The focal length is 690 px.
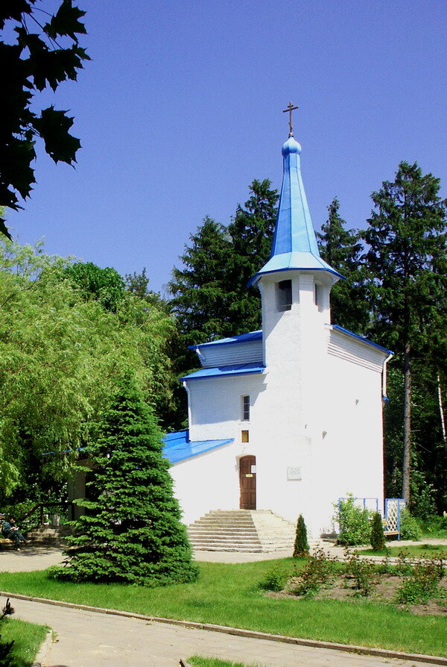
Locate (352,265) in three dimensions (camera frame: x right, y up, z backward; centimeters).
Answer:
(779, 409, -4153)

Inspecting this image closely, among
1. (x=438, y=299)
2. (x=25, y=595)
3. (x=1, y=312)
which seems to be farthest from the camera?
(x=438, y=299)

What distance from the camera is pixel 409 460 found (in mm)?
35719

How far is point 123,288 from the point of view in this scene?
1618 inches

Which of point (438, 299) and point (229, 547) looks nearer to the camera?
point (229, 547)

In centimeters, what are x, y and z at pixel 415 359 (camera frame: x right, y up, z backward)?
(1083, -145, -3866)

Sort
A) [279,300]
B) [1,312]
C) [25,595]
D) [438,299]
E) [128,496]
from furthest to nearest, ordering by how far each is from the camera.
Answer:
[438,299] → [279,300] → [1,312] → [128,496] → [25,595]

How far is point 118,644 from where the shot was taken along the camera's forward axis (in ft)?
28.9

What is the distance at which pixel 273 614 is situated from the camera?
10.7m

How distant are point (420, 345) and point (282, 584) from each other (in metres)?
25.0

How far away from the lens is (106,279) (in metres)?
39.8

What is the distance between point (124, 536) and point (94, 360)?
8.37 m

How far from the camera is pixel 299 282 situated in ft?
86.7

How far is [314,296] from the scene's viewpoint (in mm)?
27141

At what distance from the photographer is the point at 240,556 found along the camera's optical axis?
2073cm

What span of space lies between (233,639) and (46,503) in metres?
18.6

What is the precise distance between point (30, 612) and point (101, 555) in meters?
3.31

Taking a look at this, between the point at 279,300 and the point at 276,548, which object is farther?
the point at 279,300

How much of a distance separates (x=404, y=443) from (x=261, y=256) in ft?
43.3

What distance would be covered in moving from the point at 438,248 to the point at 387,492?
596 inches

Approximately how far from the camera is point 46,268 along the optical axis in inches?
1048

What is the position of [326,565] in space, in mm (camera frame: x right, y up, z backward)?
(2052, -4601, -13625)

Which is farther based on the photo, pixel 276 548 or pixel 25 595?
pixel 276 548
